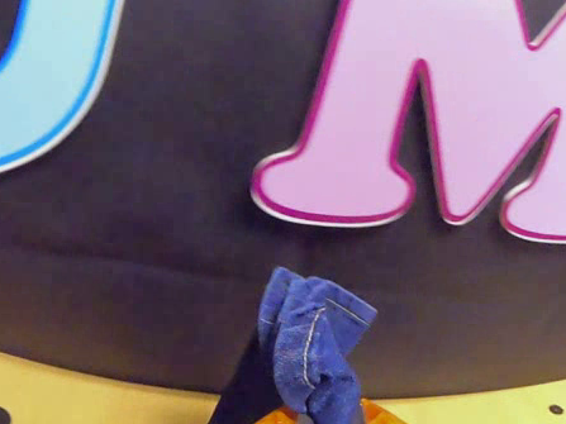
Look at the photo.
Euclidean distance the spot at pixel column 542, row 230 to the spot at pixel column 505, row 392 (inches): 15.0
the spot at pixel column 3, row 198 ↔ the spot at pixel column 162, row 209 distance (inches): 5.8
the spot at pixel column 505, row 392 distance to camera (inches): 19.9
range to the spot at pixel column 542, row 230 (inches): 12.1
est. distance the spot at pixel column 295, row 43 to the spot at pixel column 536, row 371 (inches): 22.8
